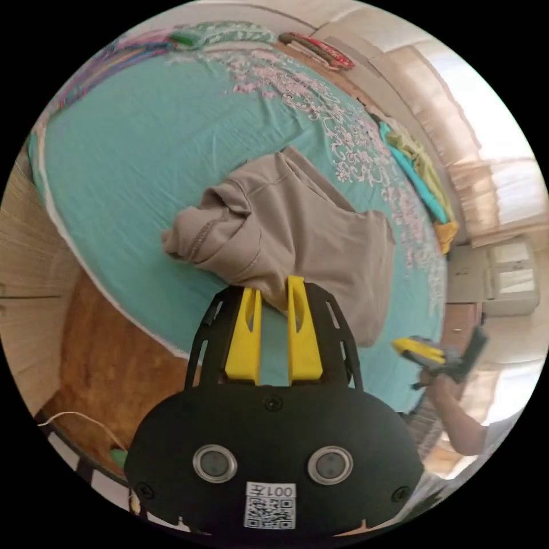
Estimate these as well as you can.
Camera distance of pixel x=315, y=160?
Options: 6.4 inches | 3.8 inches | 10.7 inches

10.7 inches

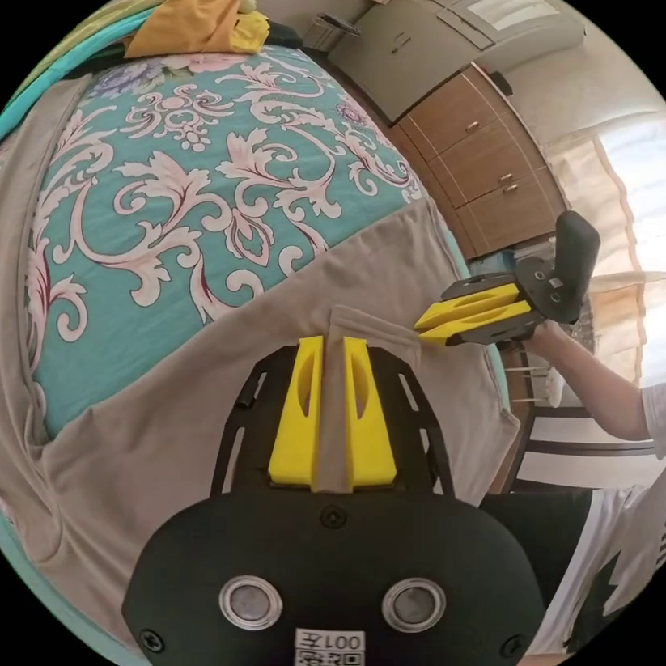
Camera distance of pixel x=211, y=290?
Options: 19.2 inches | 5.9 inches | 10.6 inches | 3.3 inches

5.9 inches

